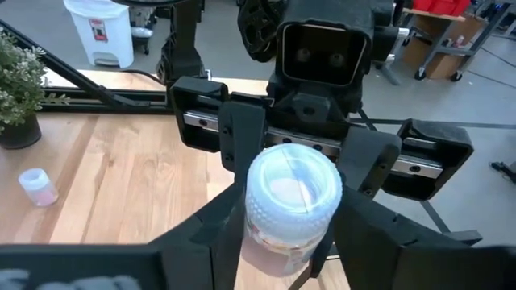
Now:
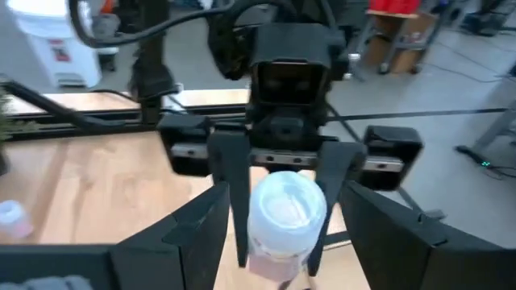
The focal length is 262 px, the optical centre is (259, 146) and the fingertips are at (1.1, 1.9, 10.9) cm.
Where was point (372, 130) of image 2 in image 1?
[410, 123]
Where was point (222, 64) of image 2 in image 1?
[250, 44]
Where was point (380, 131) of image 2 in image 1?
[420, 126]
